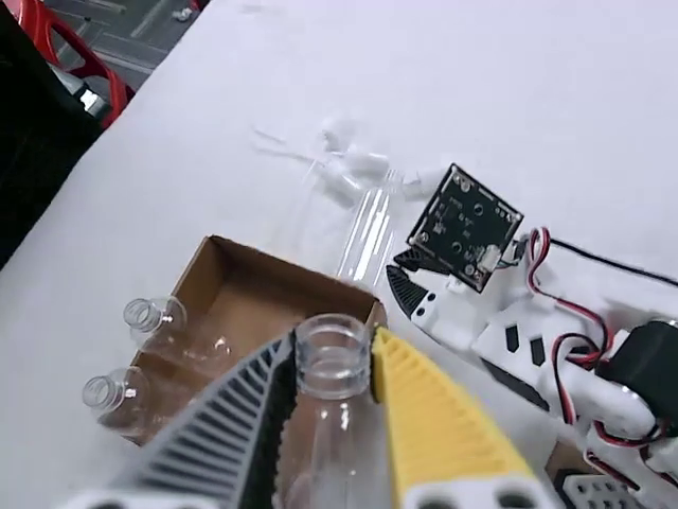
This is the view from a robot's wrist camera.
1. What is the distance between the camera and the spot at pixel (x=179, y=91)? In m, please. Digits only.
0.498
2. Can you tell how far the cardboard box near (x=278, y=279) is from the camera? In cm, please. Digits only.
40.4
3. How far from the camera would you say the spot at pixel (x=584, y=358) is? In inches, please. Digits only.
8.3
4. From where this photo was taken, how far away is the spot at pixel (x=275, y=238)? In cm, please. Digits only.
41.9
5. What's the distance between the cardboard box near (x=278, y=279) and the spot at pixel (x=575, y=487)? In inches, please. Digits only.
10.2
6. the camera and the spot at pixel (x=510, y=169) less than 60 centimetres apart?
yes
